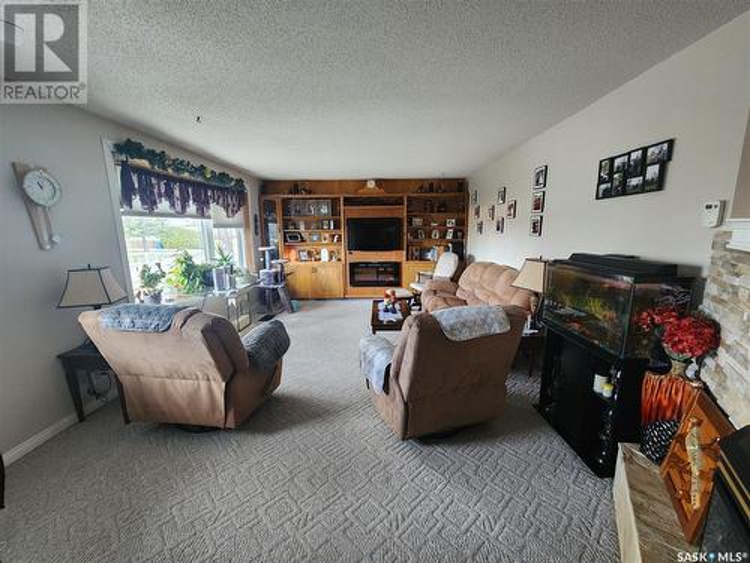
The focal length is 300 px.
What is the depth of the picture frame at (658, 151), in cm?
177.0
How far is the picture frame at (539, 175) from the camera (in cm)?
312.5
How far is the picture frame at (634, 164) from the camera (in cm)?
194.8
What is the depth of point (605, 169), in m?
2.209
